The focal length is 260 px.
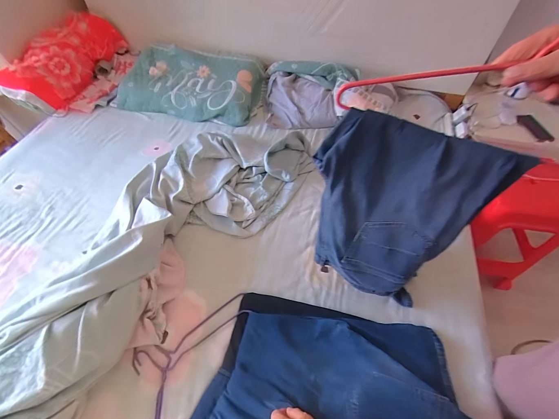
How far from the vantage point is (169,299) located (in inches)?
27.86

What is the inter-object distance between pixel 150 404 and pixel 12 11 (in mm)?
1685

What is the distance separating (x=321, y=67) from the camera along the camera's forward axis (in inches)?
43.06

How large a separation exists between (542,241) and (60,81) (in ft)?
6.53

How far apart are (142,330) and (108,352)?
0.264 ft

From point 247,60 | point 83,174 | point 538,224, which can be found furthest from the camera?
point 247,60

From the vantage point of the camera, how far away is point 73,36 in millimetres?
1132

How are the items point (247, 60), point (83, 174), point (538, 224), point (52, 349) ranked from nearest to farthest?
point (52, 349)
point (538, 224)
point (83, 174)
point (247, 60)

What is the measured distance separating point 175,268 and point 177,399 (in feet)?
1.05

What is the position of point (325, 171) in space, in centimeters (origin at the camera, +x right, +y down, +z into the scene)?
(7.8, -6.4, 44.3)

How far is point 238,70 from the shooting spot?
114.2 centimetres

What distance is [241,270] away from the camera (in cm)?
77.3

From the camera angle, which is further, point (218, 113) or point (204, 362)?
point (218, 113)

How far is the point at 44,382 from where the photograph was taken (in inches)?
20.13

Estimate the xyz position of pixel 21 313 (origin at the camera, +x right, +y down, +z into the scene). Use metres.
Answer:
(-0.563, 0.228, 0.572)

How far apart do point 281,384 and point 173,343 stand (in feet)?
0.93

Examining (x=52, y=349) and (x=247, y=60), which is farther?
(x=247, y=60)

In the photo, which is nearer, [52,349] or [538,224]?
[52,349]

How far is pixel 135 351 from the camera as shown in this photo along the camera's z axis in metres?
0.64

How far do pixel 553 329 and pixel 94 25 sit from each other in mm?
2287

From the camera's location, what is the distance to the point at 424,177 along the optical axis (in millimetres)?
403

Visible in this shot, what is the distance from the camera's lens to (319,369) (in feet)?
1.98

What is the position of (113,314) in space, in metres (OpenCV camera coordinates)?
(-0.373, 0.235, 0.588)
